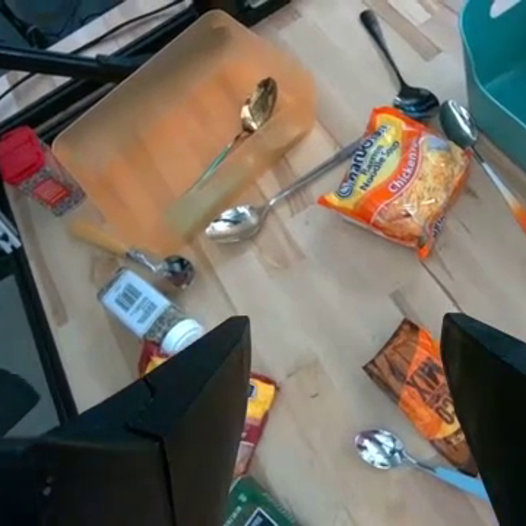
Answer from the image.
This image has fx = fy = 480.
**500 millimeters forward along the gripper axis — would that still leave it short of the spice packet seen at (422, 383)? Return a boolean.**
False

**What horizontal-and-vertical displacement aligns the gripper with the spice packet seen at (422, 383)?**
That's 82 millimeters right and 181 millimeters down.

